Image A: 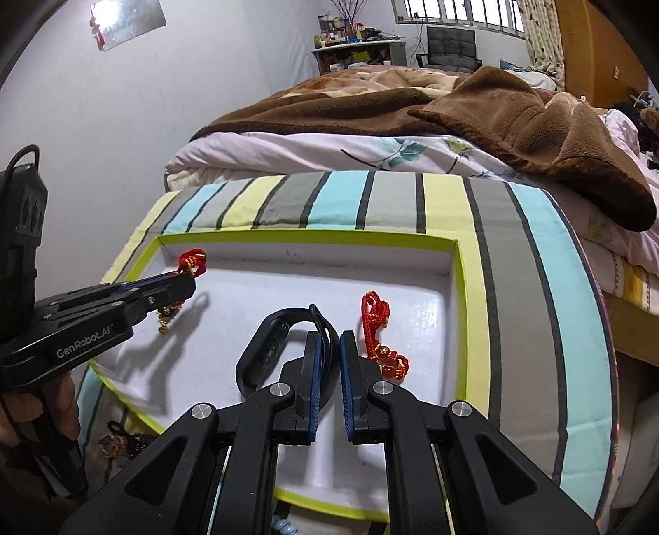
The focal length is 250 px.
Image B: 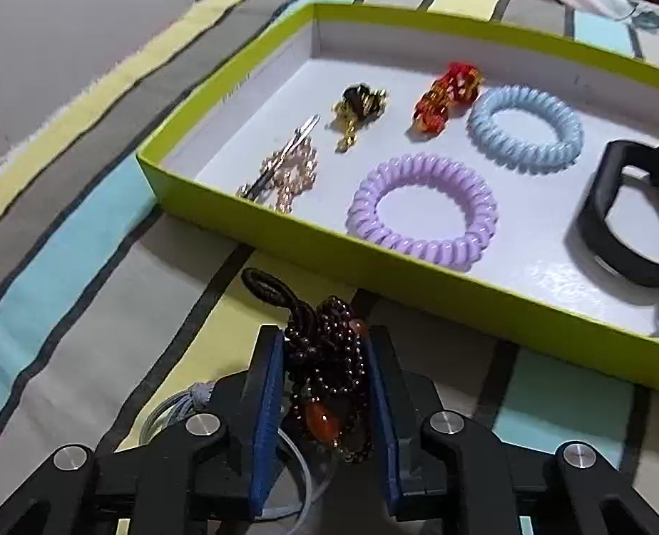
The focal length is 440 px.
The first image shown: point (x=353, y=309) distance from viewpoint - 162 millimetres
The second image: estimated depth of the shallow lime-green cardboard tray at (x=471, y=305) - 122 millimetres
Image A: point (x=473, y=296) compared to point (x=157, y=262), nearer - point (x=473, y=296)
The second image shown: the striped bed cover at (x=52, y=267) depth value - 175 millimetres
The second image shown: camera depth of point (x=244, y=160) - 195 millimetres
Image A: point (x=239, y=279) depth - 198 millimetres
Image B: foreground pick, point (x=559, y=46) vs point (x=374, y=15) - point (x=559, y=46)
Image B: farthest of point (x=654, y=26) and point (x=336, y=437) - point (x=654, y=26)
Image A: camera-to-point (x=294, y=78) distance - 1577 millimetres
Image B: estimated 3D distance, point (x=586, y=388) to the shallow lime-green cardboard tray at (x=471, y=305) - 49 millimetres
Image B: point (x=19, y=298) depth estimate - 166 millimetres
